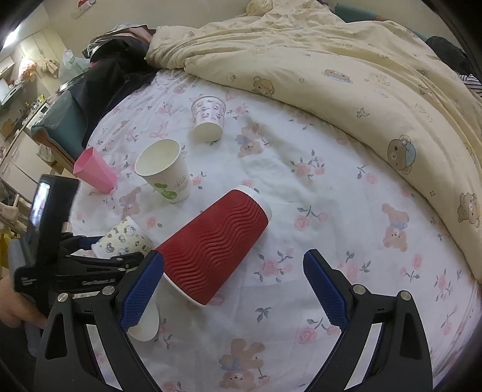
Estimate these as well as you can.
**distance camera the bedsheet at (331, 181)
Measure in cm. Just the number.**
22.8

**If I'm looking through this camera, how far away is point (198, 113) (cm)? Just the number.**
30.2

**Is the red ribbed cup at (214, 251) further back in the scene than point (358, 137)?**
no

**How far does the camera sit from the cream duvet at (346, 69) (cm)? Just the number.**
24.9

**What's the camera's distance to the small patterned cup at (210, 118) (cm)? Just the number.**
29.5

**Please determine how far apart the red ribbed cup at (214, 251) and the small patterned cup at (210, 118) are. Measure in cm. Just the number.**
22.8

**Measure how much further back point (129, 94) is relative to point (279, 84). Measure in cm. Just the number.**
25.0

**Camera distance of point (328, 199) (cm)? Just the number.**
22.2

